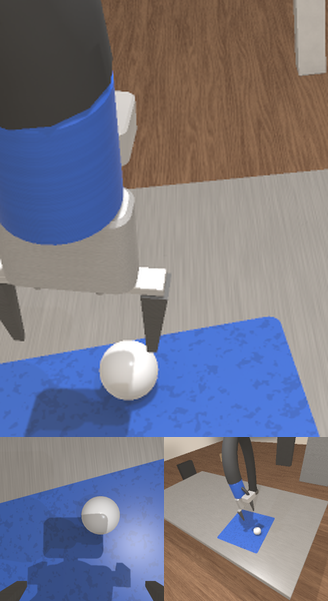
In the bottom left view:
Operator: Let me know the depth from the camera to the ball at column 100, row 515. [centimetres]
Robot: 18.6 centimetres.
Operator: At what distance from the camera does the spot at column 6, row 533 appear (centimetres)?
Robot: 24.5 centimetres.
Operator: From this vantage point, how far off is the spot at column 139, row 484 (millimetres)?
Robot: 226 millimetres.
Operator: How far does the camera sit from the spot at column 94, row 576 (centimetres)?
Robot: 22.2 centimetres.
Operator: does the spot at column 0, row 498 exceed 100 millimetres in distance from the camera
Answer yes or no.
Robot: Yes.
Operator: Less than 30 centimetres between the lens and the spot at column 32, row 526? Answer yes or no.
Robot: Yes.
